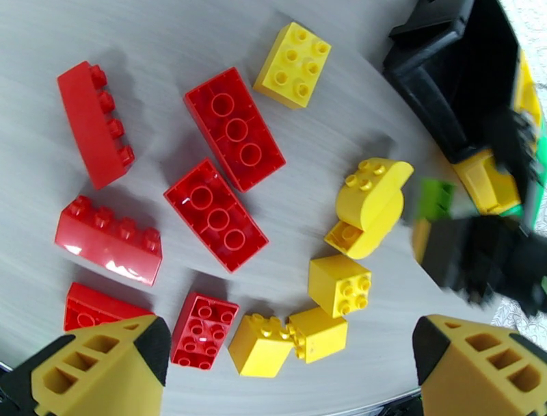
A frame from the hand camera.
**If the yellow brick near (260, 345) stays put, does the gripper need to shift left to align with it? Write 1 for yes and 0 for no.**
1

**i want the yellow lego near (289, 74) where the yellow brick near (260, 345) is. how far left/right, up/down and forward/back in camera terms?**
1.9 centimetres to the left, 17.5 centimetres down, 2.4 centimetres forward

